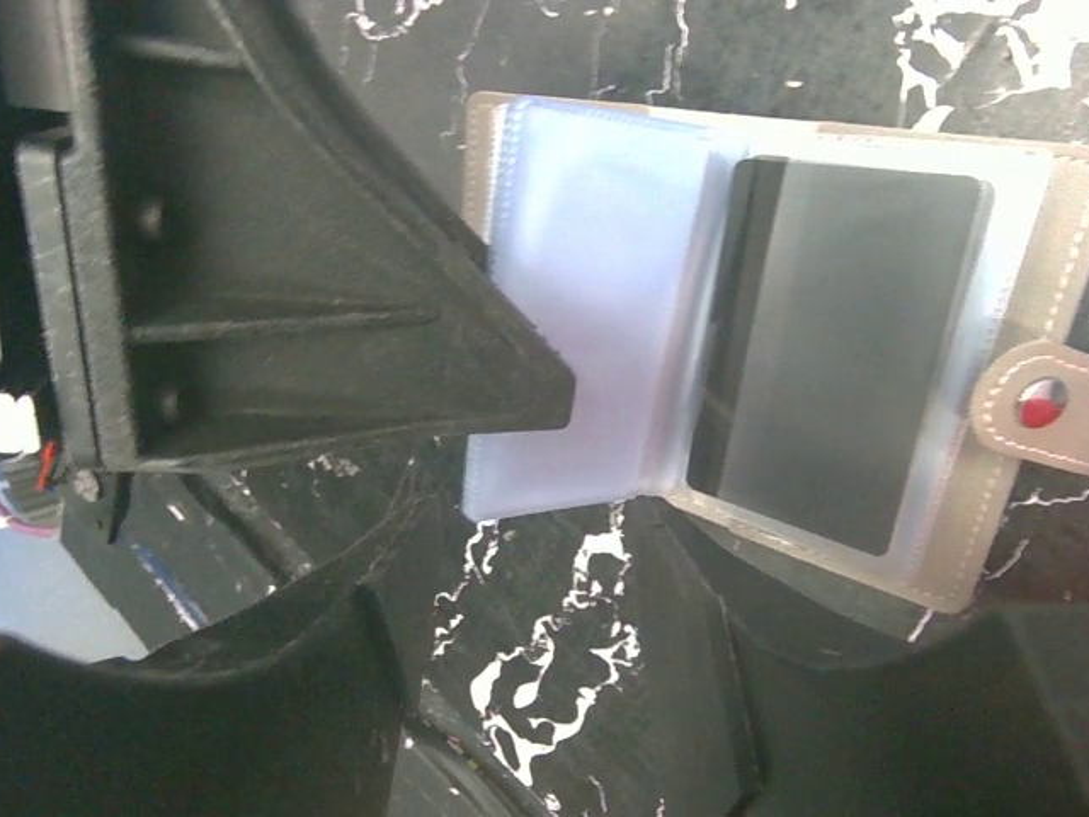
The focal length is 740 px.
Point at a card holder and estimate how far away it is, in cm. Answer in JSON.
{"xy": [1040, 199], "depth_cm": 13.9}
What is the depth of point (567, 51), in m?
0.201
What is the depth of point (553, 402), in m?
0.145
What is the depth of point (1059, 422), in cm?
14.7
